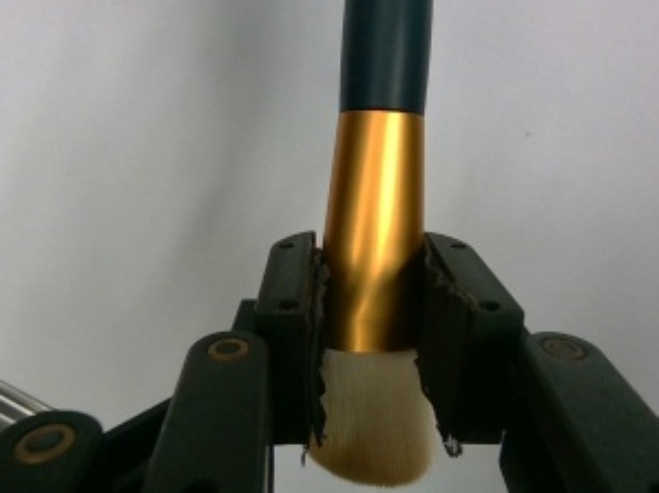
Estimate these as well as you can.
Before I pick it up, is the gold ferrule located at (372, 237) wider than 40 mm? Answer in JSON. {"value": false}
What would a ruler say the gold ferrule located at (372, 237) is, lengthwise? Answer in mm. Answer in JSON. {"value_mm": 47}
Give me the range from the camera to the makeup brush located at (372, 452). Answer in mm. Answer in JSON. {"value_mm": 94}
Camera distance of the gold ferrule located at (372, 237)? Answer in mm. Answer in JSON. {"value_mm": 96}
